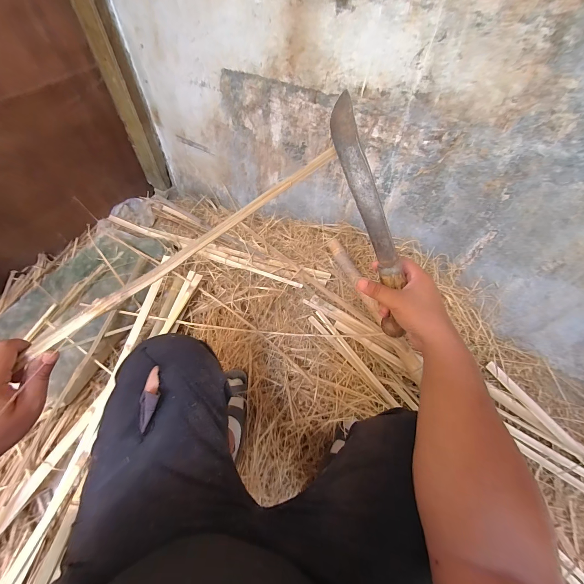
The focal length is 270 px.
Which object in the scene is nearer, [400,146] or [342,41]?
[342,41]

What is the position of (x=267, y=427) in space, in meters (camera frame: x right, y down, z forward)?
(-0.064, 0.355, 0.716)

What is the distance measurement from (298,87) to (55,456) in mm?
1093

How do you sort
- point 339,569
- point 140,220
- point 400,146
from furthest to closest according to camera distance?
1. point 140,220
2. point 400,146
3. point 339,569

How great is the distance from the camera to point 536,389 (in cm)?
81.9

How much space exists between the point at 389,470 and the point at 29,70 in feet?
4.256

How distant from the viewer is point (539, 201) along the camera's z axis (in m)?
0.593

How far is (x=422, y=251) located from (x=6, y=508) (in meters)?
1.186

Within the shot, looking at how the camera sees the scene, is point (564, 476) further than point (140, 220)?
No

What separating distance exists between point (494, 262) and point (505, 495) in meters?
0.654

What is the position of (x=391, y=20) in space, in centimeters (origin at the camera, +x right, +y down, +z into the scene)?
(18.5, -50.6, 51.0)

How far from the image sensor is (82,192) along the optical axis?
1039mm

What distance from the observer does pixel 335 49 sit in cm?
59.4

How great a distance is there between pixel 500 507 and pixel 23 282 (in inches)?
54.02

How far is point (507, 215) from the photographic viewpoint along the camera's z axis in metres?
0.643

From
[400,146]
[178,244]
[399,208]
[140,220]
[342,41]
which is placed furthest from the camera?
[140,220]

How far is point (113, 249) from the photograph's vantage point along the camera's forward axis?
1.002 m

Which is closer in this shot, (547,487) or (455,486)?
(455,486)

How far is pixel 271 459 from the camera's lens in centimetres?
69.5

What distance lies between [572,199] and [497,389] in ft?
1.716

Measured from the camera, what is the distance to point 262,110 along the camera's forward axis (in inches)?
30.83

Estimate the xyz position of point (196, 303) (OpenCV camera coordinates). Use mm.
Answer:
(-309, 38, 885)

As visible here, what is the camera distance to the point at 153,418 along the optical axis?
366 millimetres
